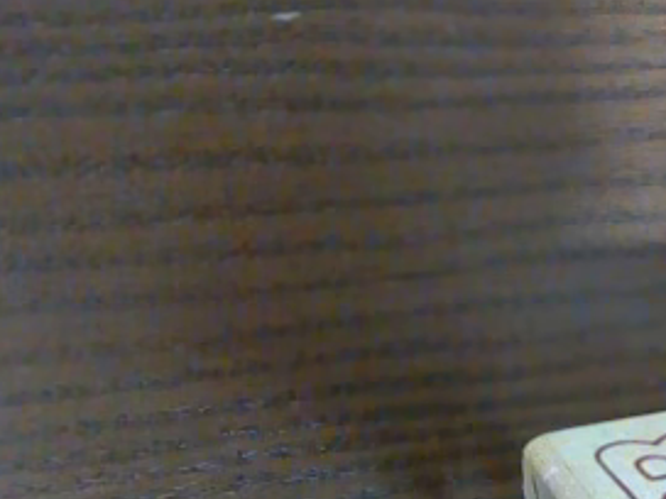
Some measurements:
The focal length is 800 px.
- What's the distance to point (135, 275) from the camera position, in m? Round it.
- Roughly 0.09 metres from the viewpoint.
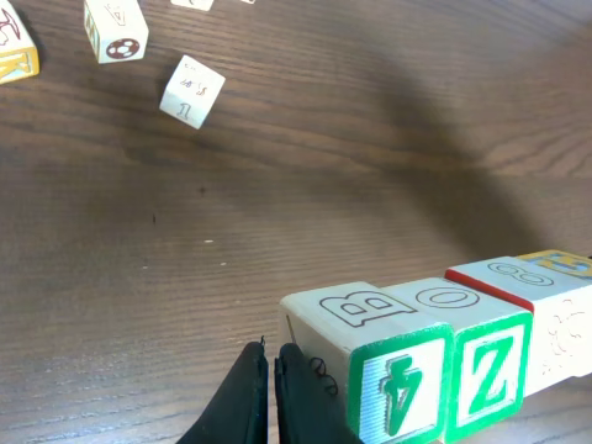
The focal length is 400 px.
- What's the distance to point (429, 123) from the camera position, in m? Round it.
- Roughly 0.40 metres from the viewpoint.
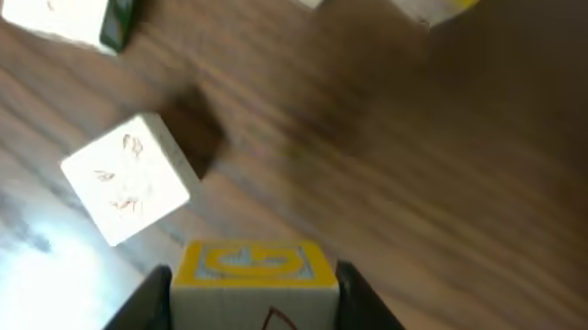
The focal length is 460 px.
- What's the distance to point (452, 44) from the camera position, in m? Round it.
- Roughly 0.17 metres from the viewpoint.
